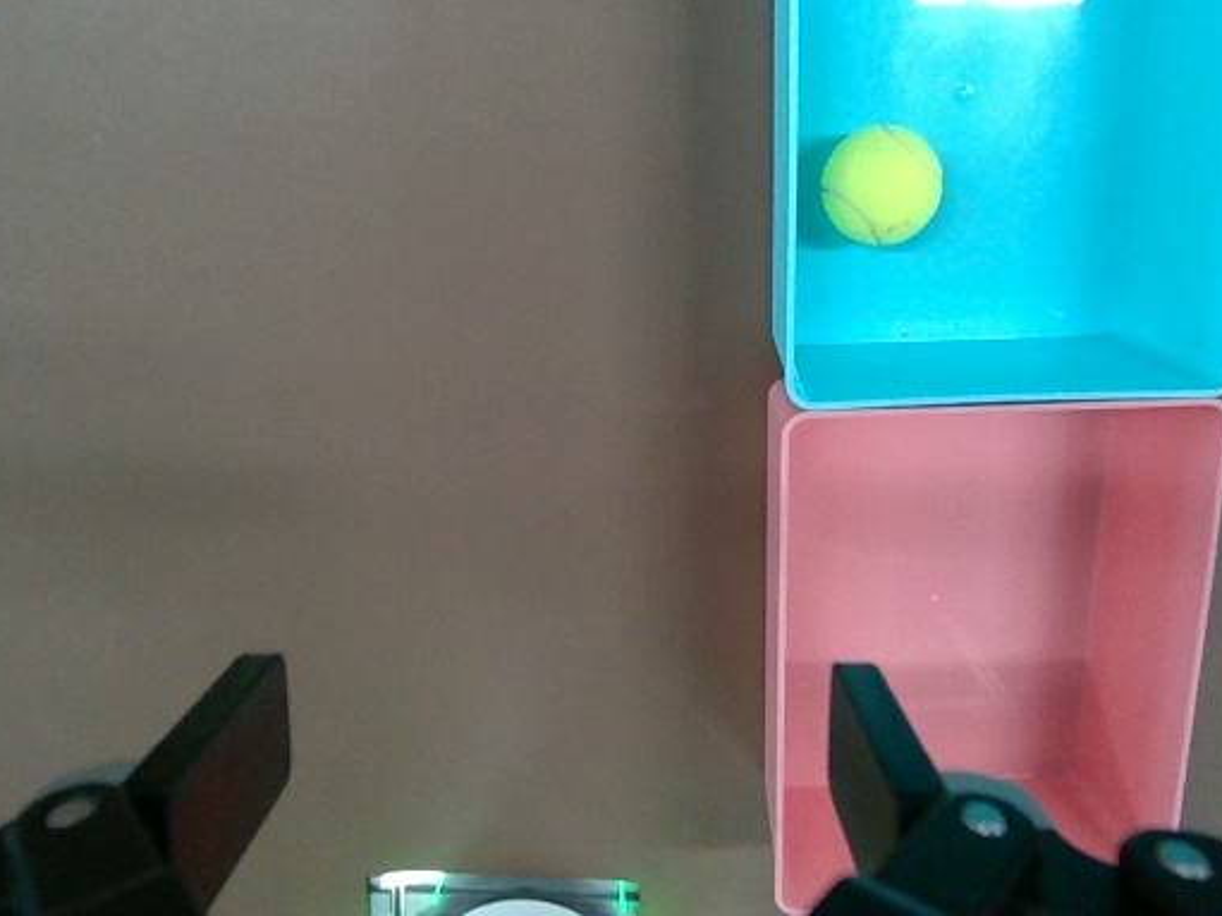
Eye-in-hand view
As far as I can tell, the pink bin near (1012, 556) is 60.5 cm from the camera.
The true width of the tennis ball near (886, 168) is 6.3 cm.
Relative to the camera, the tennis ball near (886, 168) sits at a depth of 49.1 cm.
